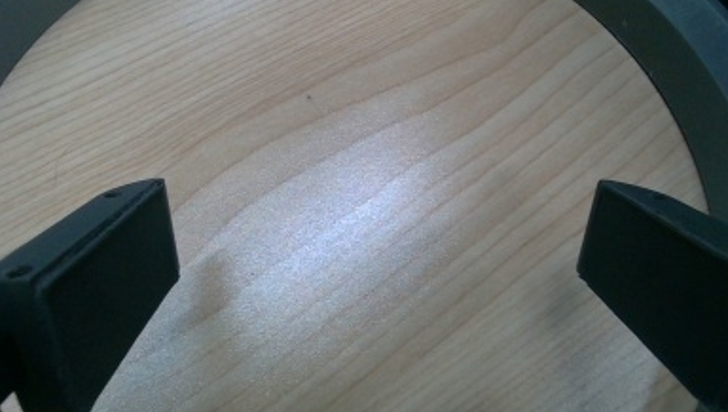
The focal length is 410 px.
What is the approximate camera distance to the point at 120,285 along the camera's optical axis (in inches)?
2.69

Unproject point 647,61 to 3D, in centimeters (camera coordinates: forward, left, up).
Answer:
(14.7, -10.1, 5.1)

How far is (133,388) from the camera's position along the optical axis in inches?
3.88

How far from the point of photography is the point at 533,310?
0.114 metres

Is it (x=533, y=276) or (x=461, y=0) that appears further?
(x=461, y=0)

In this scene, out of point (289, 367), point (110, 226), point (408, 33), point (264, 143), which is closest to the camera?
point (110, 226)

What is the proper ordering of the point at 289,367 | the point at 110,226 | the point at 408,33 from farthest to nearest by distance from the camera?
the point at 408,33
the point at 289,367
the point at 110,226

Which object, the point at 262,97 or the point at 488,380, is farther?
the point at 262,97

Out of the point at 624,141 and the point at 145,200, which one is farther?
the point at 624,141

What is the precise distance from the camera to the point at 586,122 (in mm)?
139

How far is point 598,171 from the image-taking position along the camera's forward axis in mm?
132

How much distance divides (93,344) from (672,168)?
0.535 ft

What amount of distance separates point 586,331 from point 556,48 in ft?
0.325

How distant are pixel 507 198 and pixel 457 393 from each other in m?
0.058

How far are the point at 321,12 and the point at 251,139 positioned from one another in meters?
0.057

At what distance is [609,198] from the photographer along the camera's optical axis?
8.3 cm

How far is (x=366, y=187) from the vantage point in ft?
0.405

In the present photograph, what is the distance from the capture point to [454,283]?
0.115 metres

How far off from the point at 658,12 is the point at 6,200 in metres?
0.212

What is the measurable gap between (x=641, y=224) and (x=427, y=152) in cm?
6.5

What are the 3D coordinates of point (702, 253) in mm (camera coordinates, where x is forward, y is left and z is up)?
(65, -53, -7)

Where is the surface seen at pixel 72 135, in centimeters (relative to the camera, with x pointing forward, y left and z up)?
(12.1, 8.9, 2.1)

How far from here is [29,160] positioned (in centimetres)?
11.7
